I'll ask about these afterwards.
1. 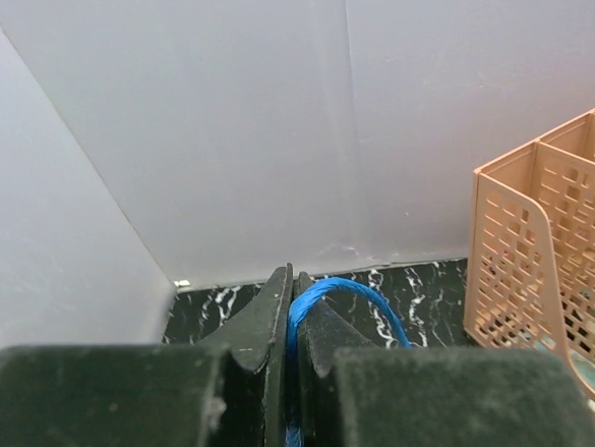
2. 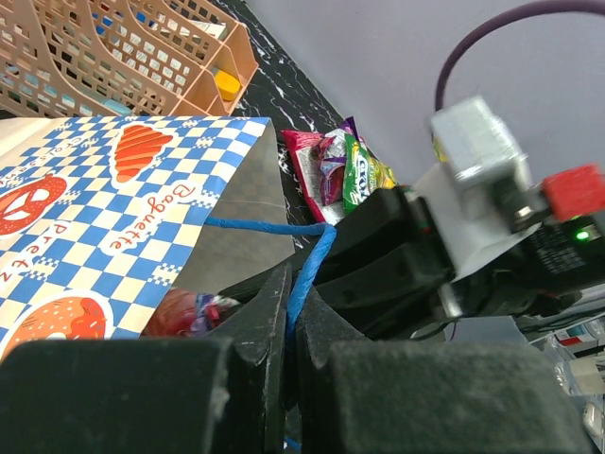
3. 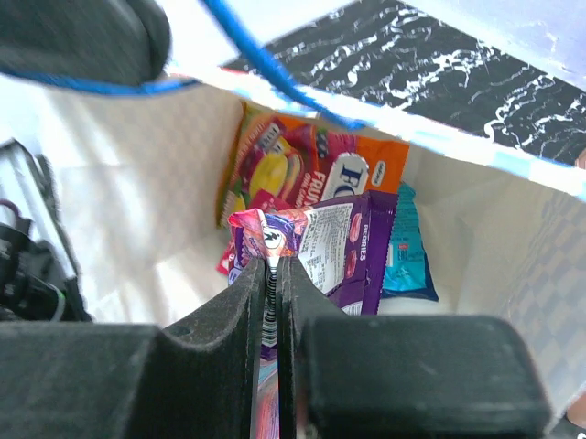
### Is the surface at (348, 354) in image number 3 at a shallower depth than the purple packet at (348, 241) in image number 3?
Yes

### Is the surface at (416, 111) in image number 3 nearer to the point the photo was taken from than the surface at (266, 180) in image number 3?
No

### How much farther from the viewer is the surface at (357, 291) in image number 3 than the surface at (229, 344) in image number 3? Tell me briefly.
Looks like 147 mm.

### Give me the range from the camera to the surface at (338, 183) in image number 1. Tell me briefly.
Looks like 623 mm.

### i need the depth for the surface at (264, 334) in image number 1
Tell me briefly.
The surface at (264, 334) in image number 1 sits about 87 mm away.

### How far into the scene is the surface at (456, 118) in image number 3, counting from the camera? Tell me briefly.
The depth is 512 mm.

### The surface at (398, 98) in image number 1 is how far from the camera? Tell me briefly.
Around 536 mm.

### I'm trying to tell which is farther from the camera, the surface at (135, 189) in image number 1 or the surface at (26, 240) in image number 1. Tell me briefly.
The surface at (135, 189) in image number 1 is further.

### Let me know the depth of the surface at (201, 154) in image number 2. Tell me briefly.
Estimated at 223 mm.

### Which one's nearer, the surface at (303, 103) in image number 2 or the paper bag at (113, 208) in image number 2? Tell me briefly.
The paper bag at (113, 208) in image number 2 is closest.

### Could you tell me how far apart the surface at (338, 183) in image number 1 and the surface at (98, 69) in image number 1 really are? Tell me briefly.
Estimated: 373 mm.

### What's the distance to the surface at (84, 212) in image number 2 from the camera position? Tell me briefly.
197 mm, roughly.

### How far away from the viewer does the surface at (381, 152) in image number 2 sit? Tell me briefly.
Roughly 856 mm.

